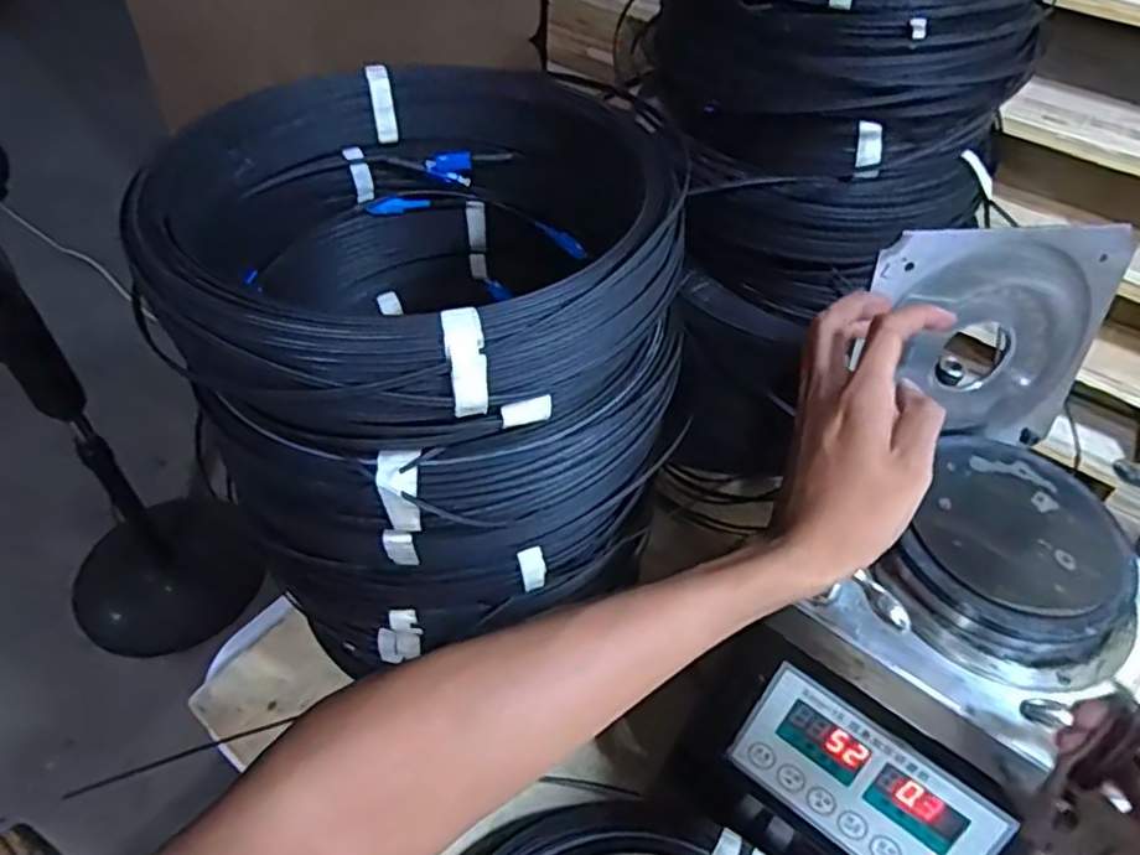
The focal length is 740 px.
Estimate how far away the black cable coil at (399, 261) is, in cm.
44.0
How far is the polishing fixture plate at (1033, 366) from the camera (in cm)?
48.6
